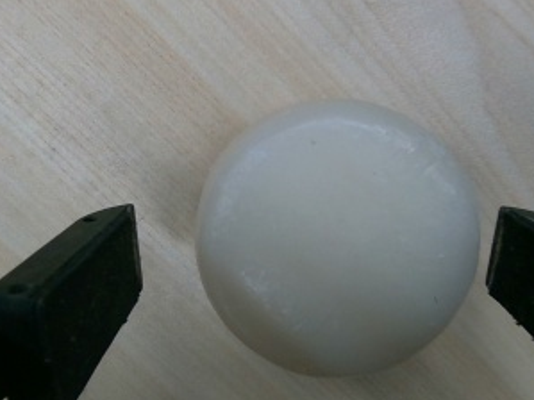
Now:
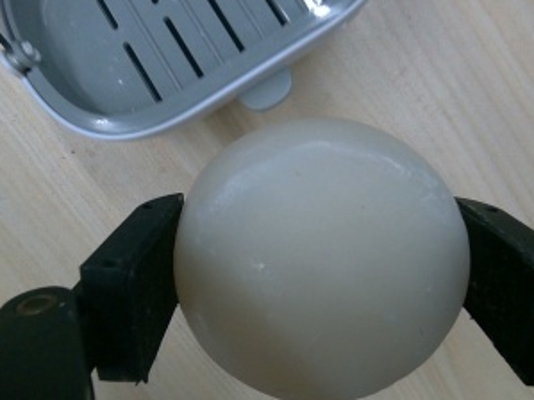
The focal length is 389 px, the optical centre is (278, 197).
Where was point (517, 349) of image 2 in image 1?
on the gripper
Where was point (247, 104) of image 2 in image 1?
out of view
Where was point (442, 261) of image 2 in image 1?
moved
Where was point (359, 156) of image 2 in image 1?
moved
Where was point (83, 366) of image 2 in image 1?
on the gripper
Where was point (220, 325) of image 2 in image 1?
moved
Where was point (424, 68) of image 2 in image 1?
out of view
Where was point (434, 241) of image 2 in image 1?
moved
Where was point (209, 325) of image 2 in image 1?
moved
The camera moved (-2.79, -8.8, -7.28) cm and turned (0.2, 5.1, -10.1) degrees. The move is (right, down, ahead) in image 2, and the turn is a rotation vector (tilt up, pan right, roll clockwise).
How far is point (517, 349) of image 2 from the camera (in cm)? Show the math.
In image 1: it moves with the camera, so can't triangulate
Estimated depth ≈ 7.3 cm
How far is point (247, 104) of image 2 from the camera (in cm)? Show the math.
In image 1: out of view, so can't triangulate
Estimated depth ≈ 16.9 cm
